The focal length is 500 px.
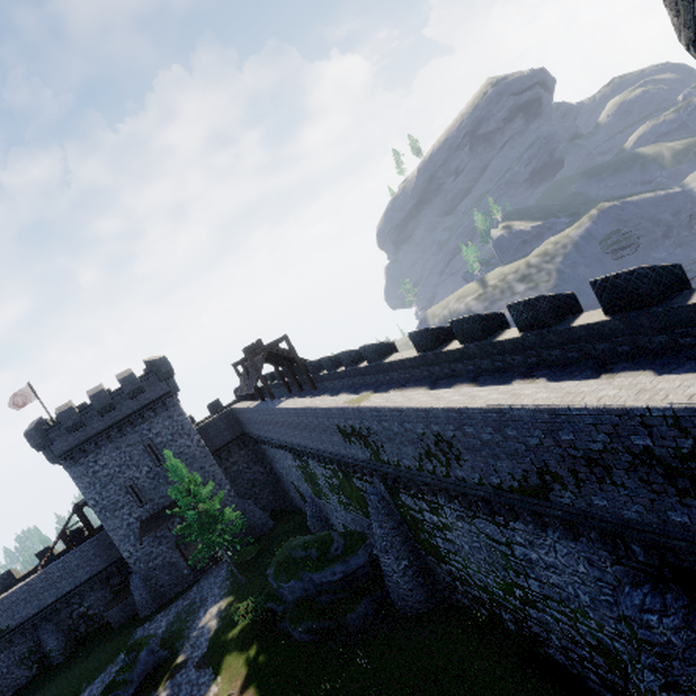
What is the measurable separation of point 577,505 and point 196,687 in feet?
77.3

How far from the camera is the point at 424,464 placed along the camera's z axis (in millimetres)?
15758

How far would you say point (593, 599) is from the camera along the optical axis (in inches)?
501

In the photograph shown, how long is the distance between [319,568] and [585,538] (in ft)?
52.3

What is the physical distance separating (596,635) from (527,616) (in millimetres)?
3210

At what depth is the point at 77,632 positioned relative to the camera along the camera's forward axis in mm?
37761

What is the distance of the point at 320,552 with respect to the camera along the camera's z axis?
25.3 m

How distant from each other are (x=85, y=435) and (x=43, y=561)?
1264 cm

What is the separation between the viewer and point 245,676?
23.3m

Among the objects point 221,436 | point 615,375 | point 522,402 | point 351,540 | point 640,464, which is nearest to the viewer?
point 640,464

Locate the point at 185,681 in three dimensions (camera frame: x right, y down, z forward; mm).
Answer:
(-8845, 18169, 24989)

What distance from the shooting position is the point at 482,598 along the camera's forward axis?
18756 mm

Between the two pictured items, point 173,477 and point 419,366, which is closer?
point 419,366

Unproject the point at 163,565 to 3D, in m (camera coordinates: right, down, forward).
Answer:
(-14.92, 17.61, 37.79)

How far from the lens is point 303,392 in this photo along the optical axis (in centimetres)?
3624

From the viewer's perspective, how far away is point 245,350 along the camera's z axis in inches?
1457

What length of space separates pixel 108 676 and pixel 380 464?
84.8 feet

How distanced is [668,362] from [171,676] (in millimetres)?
28709

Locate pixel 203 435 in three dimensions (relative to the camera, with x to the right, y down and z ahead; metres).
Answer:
(-12.89, 7.82, 42.64)

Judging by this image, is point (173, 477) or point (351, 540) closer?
point (351, 540)

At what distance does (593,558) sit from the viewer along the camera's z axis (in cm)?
1189

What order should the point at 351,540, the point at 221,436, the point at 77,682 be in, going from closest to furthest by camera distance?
the point at 351,540 → the point at 77,682 → the point at 221,436
